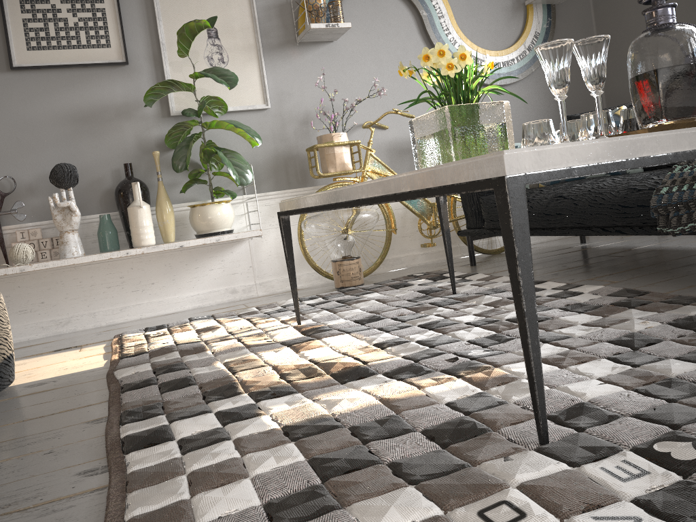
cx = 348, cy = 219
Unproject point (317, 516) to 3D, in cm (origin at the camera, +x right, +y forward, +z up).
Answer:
(-4, 86, -42)

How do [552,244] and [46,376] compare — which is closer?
[46,376]

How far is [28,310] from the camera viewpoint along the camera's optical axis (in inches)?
123

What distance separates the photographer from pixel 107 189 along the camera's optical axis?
3.27m

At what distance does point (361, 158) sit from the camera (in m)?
3.54

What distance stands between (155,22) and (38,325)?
5.78 ft

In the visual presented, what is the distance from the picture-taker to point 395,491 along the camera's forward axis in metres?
0.89

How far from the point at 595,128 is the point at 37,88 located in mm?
2864

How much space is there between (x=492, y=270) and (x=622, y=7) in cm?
238

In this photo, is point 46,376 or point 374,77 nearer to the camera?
point 46,376

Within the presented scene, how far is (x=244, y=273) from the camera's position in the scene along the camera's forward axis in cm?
353

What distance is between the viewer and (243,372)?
1709mm

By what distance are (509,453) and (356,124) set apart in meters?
2.82

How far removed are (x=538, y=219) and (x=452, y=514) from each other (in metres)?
2.16

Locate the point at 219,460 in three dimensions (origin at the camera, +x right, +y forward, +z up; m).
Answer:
(-0.24, 1.10, -0.44)

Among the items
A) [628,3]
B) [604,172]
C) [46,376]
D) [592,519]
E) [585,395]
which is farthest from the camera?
[628,3]

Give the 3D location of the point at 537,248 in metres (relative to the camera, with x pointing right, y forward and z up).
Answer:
(1.24, 3.93, -0.19)

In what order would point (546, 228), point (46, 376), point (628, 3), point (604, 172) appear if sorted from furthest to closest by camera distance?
point (628, 3) > point (546, 228) > point (46, 376) > point (604, 172)

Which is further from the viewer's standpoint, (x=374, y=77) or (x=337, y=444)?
(x=374, y=77)

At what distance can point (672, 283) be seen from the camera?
221cm

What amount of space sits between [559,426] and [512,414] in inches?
5.9

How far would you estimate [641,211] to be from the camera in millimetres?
2249

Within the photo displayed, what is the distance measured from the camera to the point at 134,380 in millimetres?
1816
